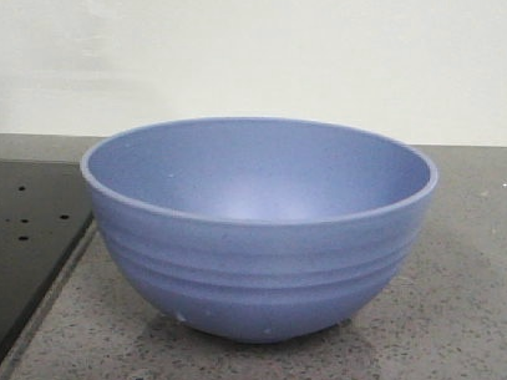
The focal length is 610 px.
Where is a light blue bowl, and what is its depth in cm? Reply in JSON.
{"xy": [258, 228], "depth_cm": 19.7}
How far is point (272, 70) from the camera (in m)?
0.555
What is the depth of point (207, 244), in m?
0.204
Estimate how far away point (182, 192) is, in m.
0.326
